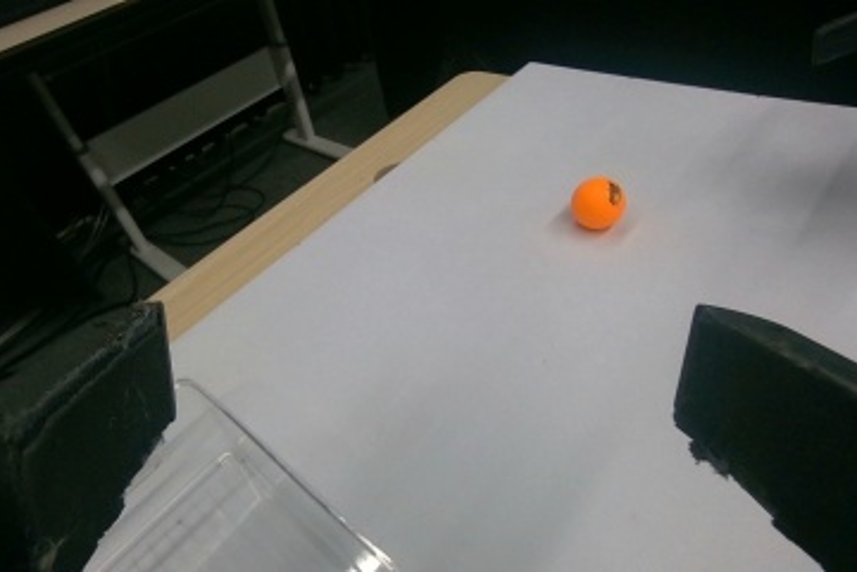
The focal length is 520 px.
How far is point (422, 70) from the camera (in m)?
1.47
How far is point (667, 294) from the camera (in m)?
0.36
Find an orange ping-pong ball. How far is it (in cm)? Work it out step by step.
Position in the image: (598, 196)
Endpoints: (572, 203), (624, 203)
Apparent span = 624 - 572 = 52 px
Physical span: about 3.8 cm
Distance = focal length * physical span / apparent span = 520 * 3.8 / 52 = 38.0 cm
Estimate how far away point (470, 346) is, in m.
0.36
